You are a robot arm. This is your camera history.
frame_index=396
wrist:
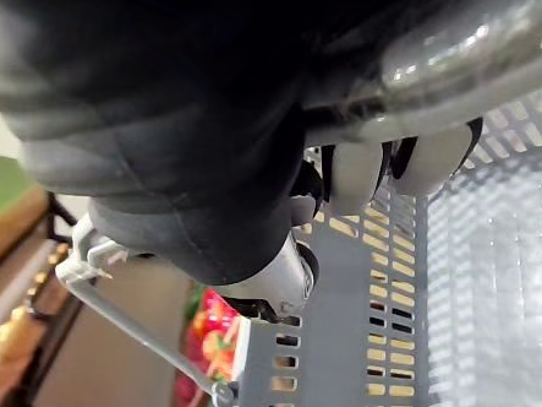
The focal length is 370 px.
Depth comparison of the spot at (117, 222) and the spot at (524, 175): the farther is the spot at (524, 175).
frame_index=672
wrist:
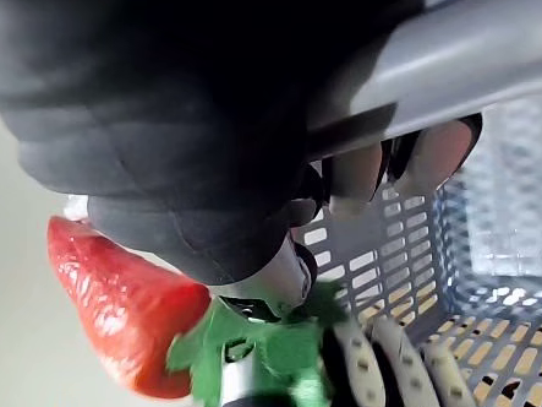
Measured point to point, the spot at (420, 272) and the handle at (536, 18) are 293 millimetres apart.
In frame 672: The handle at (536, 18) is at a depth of 56 millimetres.
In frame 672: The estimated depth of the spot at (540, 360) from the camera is 241 millimetres.
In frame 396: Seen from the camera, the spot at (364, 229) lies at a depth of 296 millimetres.
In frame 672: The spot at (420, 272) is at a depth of 319 millimetres.
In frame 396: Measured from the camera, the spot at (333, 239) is 270 millimetres away.
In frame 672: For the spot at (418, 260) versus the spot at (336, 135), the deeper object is the spot at (418, 260).
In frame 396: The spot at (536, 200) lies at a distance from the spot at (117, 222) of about 303 millimetres.
